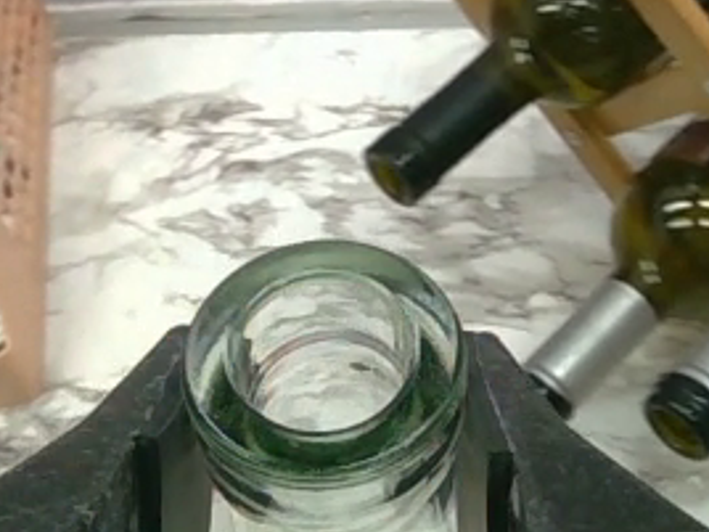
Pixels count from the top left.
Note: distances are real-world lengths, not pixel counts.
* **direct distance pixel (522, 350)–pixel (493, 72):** 16cm
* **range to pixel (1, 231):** 60cm
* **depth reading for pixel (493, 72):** 46cm
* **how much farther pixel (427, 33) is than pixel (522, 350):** 16cm
